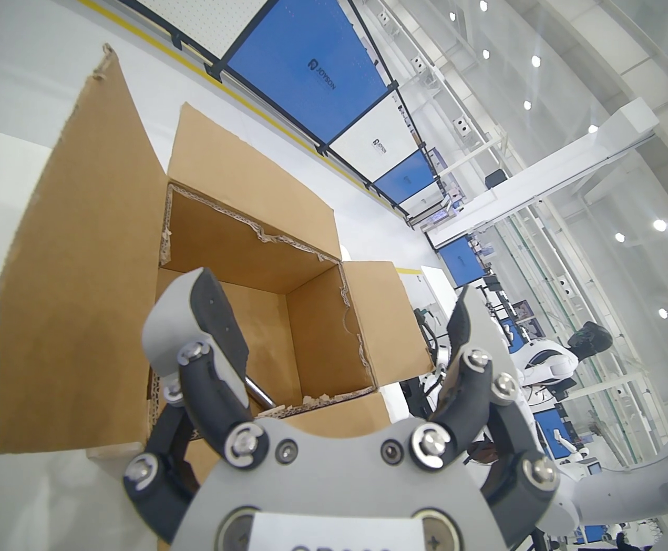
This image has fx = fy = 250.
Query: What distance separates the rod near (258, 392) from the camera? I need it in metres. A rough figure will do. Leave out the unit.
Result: 0.4
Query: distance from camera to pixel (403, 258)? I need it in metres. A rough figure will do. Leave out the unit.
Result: 4.1
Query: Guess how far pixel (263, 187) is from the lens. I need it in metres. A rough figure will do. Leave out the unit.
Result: 0.4
